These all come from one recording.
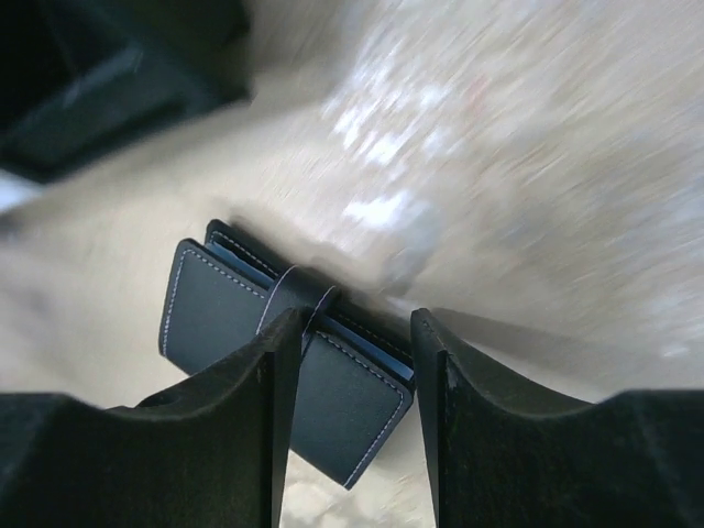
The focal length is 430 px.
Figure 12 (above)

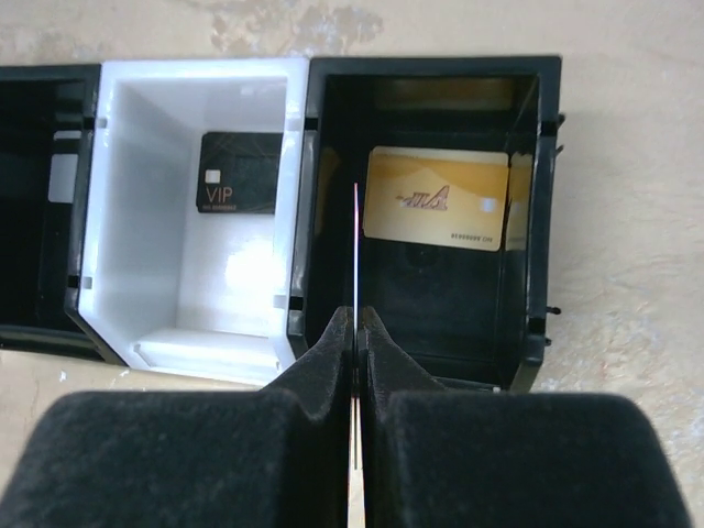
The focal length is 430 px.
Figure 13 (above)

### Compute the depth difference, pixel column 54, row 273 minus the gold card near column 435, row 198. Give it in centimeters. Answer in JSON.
{"estimate_cm": 5.3}

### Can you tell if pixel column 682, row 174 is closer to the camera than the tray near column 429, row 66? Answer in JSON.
{"estimate": false}

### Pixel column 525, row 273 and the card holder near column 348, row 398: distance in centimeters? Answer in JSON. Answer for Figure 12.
{"estimate_cm": 7.8}

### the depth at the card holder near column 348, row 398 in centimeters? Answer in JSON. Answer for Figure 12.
{"estimate_cm": 16.1}

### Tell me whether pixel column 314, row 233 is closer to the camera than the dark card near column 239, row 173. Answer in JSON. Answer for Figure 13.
{"estimate": true}

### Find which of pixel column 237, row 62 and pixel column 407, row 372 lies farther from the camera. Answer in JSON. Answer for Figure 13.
{"estimate": "pixel column 237, row 62"}

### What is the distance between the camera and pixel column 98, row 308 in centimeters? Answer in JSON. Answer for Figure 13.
{"estimate_cm": 23.9}

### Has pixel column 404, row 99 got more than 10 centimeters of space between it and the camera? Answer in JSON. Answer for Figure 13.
{"estimate": true}

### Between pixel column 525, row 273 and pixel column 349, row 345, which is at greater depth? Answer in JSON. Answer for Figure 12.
{"estimate": "pixel column 349, row 345"}

